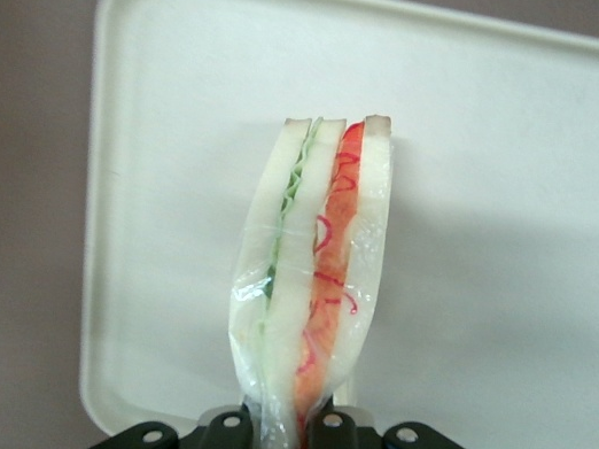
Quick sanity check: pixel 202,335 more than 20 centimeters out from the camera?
yes

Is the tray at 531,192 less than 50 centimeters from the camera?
yes

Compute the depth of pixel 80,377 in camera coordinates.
About 28.2 centimeters from the camera.

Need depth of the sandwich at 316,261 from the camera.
The sandwich at 316,261 sits about 12.9 centimeters away.

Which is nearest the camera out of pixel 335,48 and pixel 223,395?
pixel 335,48

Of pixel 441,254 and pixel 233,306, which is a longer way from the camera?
Pixel 441,254 is deeper.

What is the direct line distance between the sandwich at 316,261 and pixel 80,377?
Around 22.5 centimeters, point to point.

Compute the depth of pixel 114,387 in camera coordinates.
Around 27.7 centimeters.

